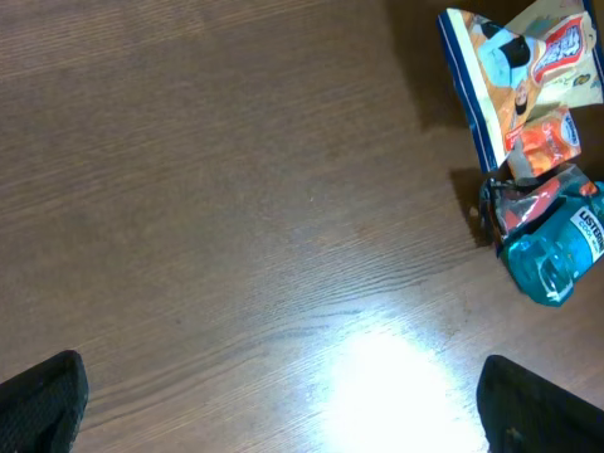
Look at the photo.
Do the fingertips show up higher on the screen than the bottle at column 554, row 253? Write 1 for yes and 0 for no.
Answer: 0.
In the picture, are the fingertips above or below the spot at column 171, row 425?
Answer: Above.
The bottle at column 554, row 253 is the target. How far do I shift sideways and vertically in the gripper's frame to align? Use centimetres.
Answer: 26 centimetres right / 12 centimetres down.
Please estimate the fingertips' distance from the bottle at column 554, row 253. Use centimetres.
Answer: 40 centimetres.
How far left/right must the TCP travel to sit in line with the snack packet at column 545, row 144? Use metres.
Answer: 0.26 metres right.
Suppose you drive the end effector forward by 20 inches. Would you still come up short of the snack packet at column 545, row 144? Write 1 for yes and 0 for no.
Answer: 0
